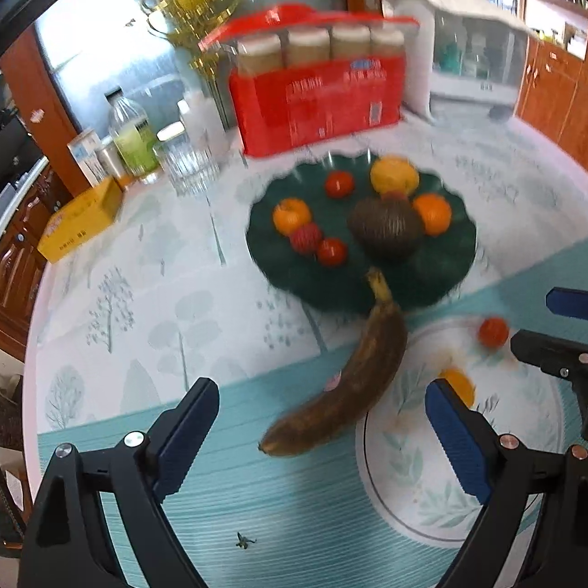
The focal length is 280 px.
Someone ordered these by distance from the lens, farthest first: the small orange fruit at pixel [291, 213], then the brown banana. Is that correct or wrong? Correct
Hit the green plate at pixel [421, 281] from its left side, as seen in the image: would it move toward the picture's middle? No
